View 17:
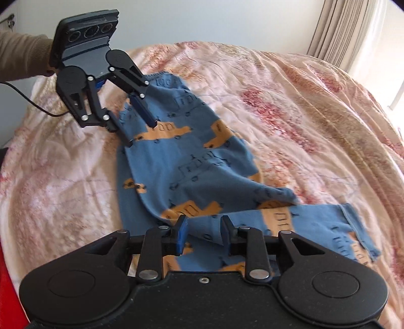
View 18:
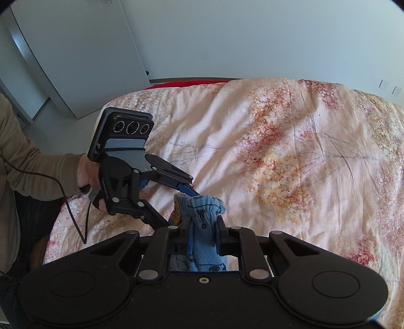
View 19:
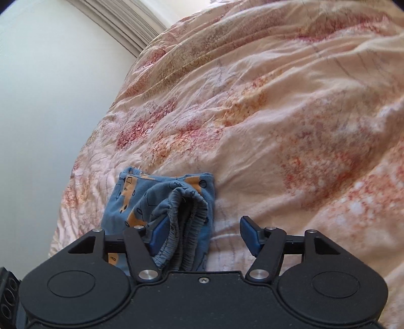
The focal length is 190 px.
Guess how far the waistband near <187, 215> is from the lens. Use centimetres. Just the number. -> 15.8
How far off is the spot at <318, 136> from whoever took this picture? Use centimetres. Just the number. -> 14.2
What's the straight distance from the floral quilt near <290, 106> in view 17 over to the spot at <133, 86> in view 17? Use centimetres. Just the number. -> 42.5
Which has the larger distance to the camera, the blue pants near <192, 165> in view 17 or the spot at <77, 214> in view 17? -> blue pants near <192, 165> in view 17
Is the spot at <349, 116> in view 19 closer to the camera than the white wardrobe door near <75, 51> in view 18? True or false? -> True
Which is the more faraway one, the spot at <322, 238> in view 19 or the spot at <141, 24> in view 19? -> spot at <141, 24> in view 19
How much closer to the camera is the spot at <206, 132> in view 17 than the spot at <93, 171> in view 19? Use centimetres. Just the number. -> 22.1
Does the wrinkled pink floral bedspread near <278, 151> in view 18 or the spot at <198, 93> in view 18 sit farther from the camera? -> spot at <198, 93> in view 18
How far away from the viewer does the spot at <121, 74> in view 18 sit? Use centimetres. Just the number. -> 123.7
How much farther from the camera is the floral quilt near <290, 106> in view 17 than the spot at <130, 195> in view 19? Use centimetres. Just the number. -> 20.1
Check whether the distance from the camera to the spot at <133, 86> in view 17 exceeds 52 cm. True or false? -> False
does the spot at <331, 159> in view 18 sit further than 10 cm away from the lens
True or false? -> True
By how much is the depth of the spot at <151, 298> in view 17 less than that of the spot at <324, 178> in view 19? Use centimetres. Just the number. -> 9.1
